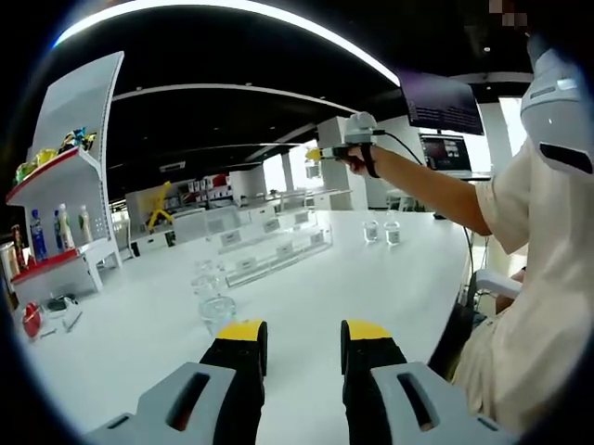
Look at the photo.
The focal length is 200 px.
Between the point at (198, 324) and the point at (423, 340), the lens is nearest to the point at (423, 340).
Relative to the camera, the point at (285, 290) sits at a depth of 36.5 cm.
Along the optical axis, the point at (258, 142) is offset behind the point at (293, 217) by 470.3 cm.
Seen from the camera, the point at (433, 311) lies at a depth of 21.4 cm.
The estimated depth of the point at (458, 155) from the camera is 80.5 cm.
